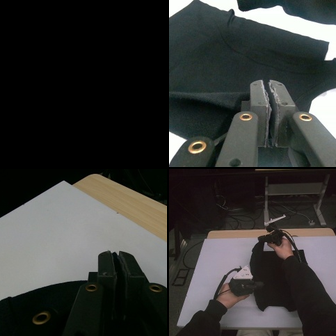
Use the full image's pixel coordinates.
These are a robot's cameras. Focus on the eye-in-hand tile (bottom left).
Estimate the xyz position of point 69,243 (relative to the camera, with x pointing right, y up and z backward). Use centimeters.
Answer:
(-2.4, 1.6, -27.8)

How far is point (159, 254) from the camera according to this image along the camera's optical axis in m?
0.222

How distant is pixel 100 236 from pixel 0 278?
0.185 meters

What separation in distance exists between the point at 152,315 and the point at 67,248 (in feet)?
0.737

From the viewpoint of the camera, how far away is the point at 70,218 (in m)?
0.317

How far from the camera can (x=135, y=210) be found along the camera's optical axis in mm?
318

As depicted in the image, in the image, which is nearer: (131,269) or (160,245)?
(131,269)

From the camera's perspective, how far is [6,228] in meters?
0.348

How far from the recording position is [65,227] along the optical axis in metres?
0.305

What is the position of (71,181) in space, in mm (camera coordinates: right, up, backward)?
(-38, 230, -492)

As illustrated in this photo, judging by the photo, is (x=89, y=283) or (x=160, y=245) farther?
(x=160, y=245)

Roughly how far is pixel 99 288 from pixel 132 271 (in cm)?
2.1

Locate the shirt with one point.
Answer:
[48, 301]

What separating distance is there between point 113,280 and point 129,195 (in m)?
0.328

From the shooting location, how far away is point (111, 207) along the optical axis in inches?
13.39

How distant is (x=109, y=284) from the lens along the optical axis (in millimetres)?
78

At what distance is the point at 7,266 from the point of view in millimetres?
281

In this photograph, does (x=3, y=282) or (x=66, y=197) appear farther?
(x=66, y=197)
